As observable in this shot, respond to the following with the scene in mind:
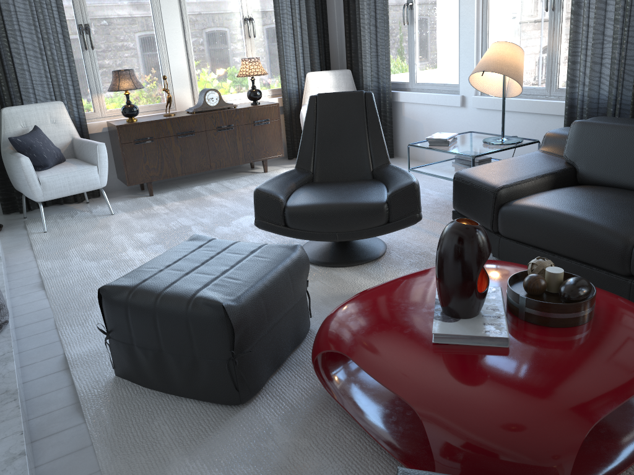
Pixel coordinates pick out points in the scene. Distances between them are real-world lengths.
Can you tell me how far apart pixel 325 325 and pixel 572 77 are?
8.34 feet

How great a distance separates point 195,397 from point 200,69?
3.70 m

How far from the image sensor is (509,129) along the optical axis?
13.1 feet

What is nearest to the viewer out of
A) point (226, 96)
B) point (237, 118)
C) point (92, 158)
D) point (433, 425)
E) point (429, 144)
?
point (433, 425)

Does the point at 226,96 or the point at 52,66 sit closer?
the point at 52,66

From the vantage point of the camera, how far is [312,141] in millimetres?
3145

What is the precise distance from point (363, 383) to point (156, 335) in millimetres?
701

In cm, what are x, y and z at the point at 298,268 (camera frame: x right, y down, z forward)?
(-7, 20, 206)

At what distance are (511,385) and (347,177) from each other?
1.94 m

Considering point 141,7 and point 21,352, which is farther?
point 141,7

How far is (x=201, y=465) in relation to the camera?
1550mm

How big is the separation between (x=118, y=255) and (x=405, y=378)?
2289mm

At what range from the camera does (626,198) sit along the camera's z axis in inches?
93.7

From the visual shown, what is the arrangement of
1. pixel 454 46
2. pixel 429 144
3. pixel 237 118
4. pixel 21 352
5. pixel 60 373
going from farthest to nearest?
pixel 237 118 > pixel 454 46 > pixel 429 144 > pixel 21 352 > pixel 60 373

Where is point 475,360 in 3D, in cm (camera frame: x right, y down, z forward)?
(41, 37, 141)

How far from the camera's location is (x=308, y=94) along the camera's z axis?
17.2 ft

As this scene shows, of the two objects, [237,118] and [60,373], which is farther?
[237,118]

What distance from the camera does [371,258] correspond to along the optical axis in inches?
111

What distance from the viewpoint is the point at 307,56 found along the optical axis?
17.3 ft

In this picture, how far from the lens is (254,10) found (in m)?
5.06

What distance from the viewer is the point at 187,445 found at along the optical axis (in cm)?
164

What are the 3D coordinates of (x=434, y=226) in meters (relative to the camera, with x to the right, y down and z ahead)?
(0.70, 0.07, 3.26)

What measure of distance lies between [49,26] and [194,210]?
1802mm
